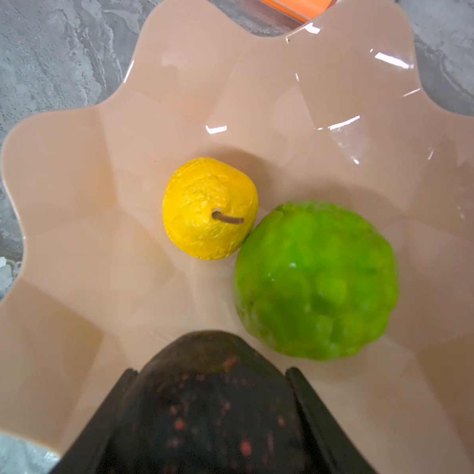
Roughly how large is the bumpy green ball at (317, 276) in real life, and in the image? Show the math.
Physical span ~ 6.1 cm
Opposite edges: (286, 355), (345, 209)
Span in the image = sqrt((345 - 286)**2 + (355 - 209)**2) = 157 px
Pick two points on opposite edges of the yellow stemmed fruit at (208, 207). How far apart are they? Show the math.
Physical span ~ 4.6 cm
Opposite edges: (183, 251), (232, 167)
Span in the image = sqrt((232 - 183)**2 + (251 - 167)**2) = 97 px
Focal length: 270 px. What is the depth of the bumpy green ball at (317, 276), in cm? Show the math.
Depth = focal length * physical span / span in the image = 270 * 6.1 / 157 = 10.5 cm
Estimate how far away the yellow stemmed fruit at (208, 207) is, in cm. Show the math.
Depth = focal length * physical span / span in the image = 270 * 4.6 / 97 = 12.8 cm
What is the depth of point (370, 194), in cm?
15.2
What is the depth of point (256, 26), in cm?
20.1
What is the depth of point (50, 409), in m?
0.116
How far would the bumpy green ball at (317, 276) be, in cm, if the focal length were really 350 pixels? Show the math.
Depth = focal length * physical span / span in the image = 350 * 6.1 / 157 = 13.6 cm
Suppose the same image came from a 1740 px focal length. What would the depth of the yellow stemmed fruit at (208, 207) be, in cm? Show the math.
Depth = focal length * physical span / span in the image = 1740 * 4.6 / 97 = 82.5 cm
